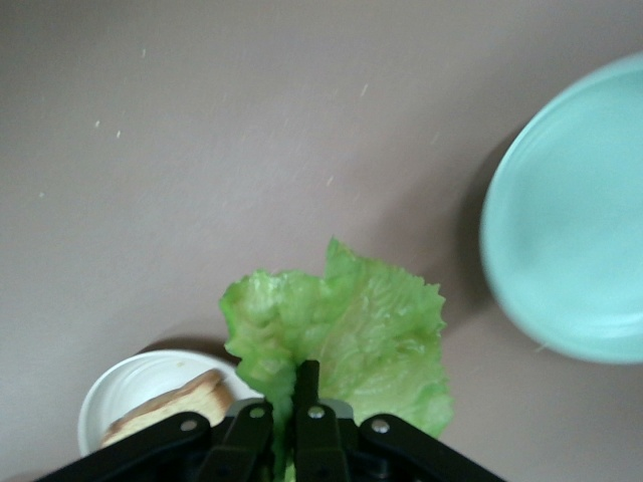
**Is the mint-green plate at (572, 222) at less than 70 cm from the camera? True or false?**
true

**Which of the beige plate at (132, 392) or pixel (335, 35) is the shorter distance from the camera? Use a full sentence.**
Between the beige plate at (132, 392) and pixel (335, 35), the one closer to the camera is pixel (335, 35).

**What's the distance to pixel (453, 198) from the camera position? Use a full sentence.**
From the viewpoint of this photo, pixel (453, 198) is 28.4 cm away.

**From where this photo was taken, how far away is pixel (82, 339)? Tell me briefly.**
Pixel (82, 339) lies at roughly 36.0 cm from the camera.

